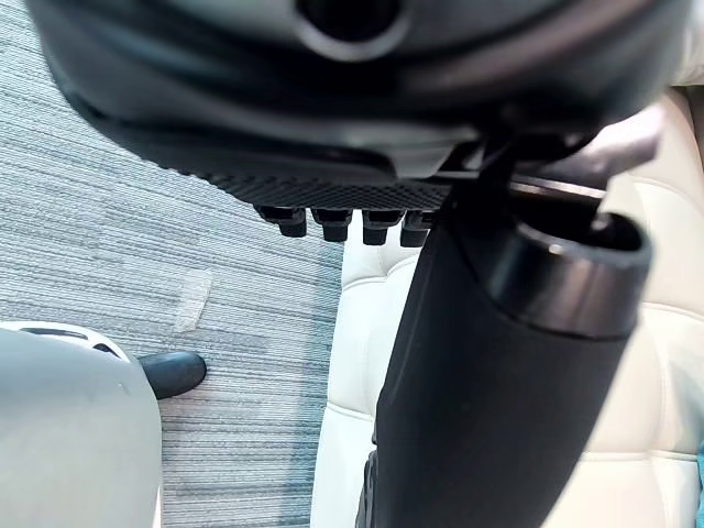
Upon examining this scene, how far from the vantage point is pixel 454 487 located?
0.062m

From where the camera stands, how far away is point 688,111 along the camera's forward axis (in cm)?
57.7

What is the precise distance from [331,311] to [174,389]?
29.7cm

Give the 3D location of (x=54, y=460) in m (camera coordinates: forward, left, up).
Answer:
(0.133, 0.130, -0.074)

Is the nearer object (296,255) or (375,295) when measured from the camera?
(375,295)

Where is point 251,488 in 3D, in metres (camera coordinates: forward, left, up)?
(0.550, 0.192, -0.346)

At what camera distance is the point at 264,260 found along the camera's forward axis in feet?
2.064

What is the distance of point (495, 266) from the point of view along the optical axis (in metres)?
0.051

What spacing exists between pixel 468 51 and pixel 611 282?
0.036m

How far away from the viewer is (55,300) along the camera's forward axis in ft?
1.599

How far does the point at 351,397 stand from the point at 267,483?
0.235m

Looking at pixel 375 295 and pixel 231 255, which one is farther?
pixel 231 255

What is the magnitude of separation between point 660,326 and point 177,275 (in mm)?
711

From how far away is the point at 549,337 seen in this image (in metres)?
0.050

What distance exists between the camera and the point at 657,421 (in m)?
0.371

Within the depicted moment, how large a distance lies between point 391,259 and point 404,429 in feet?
1.334

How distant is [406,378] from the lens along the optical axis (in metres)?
0.067

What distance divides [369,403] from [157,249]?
0.435 metres

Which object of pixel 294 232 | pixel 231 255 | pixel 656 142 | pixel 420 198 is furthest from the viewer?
pixel 231 255

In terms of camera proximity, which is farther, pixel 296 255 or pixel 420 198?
pixel 296 255

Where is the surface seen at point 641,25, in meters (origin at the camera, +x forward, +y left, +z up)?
(0.037, -0.032, 0.030)

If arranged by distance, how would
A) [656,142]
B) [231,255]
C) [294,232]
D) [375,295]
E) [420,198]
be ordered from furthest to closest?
1. [231,255]
2. [375,295]
3. [294,232]
4. [420,198]
5. [656,142]

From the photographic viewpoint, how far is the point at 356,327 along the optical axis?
0.522 metres
